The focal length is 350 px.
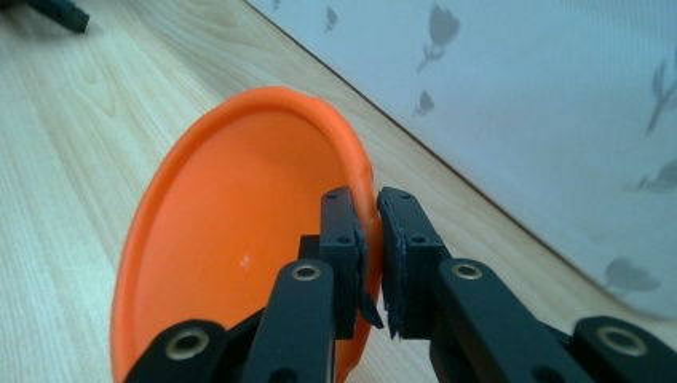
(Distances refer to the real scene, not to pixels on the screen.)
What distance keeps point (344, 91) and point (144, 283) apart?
0.182m

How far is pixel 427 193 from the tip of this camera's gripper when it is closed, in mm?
107

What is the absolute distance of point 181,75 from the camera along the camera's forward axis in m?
0.278

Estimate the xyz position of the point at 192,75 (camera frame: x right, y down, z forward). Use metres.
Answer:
(-0.117, -0.093, 0.277)

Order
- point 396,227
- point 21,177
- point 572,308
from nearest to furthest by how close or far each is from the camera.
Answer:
point 396,227 → point 572,308 → point 21,177

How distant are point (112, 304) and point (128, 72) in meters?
0.198

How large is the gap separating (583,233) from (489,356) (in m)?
0.142

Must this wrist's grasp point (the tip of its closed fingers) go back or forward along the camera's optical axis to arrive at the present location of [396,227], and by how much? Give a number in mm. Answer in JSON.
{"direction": "back", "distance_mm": 26}

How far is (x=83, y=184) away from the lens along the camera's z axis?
0.217 metres

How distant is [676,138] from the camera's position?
0.370 ft

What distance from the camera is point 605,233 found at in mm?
151

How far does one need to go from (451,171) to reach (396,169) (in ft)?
0.112

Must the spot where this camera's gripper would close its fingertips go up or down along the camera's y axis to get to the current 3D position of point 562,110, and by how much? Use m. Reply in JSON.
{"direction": "up", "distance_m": 0.039}

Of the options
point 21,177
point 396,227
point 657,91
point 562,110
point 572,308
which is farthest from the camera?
point 21,177

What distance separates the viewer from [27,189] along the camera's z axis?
0.216m

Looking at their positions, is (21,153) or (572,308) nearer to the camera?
(572,308)

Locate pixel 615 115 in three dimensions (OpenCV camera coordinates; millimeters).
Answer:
(99, -27, 123)

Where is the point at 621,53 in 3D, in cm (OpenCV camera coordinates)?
(9.3, -4.5, 11.3)

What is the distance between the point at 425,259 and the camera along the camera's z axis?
7.7 centimetres

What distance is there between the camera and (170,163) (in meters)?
0.191

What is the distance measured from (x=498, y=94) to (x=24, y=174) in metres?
0.285

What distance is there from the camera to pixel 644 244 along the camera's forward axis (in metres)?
0.141

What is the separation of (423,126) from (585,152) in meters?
0.090

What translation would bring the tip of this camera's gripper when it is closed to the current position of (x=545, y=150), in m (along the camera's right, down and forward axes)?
(0.083, -0.024, 0.041)

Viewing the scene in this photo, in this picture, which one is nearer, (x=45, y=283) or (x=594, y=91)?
(x=594, y=91)

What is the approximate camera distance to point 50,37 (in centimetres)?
31.1

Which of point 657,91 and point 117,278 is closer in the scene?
point 657,91
